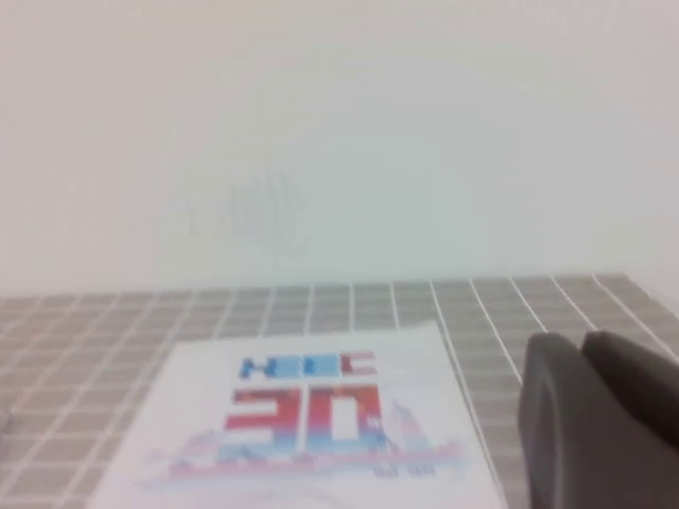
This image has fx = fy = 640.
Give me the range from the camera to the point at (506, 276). 60.2 centimetres
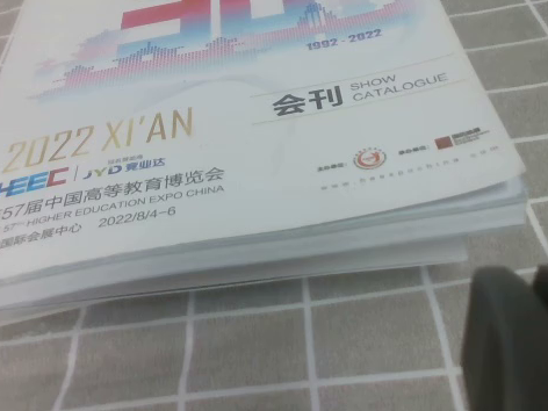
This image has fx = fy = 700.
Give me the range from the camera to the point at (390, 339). 24.8 centimetres
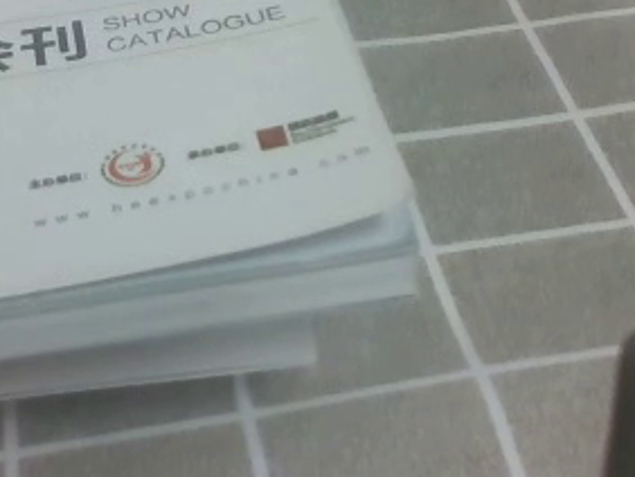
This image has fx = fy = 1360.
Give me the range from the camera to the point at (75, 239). 21.7 centimetres
